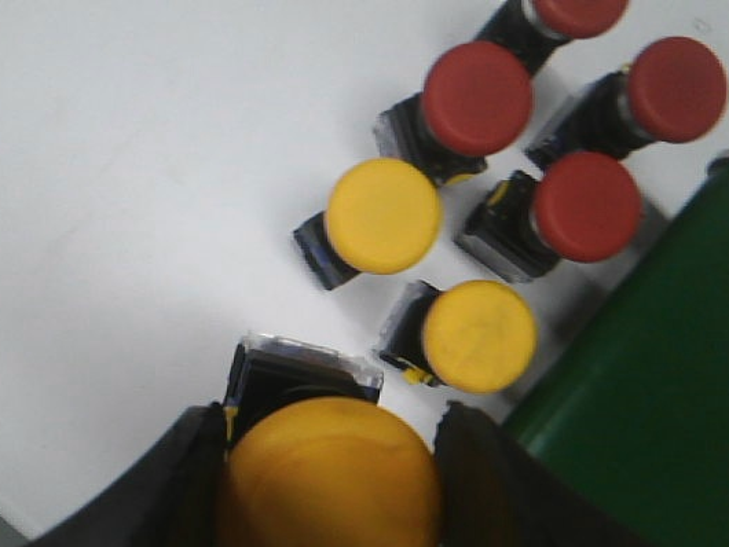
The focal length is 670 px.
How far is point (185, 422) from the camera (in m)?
0.116
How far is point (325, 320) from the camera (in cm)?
28.8
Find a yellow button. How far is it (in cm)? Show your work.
Location: (329, 509)
Edges: (216, 511), (439, 511)
Apparent span = 439 − 216 = 223 px
Real span ≈ 3.8 cm
Depth = focal length × real span ÷ apparent span = 670 × 3.8 ÷ 223 = 11.4 cm
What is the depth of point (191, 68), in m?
0.283
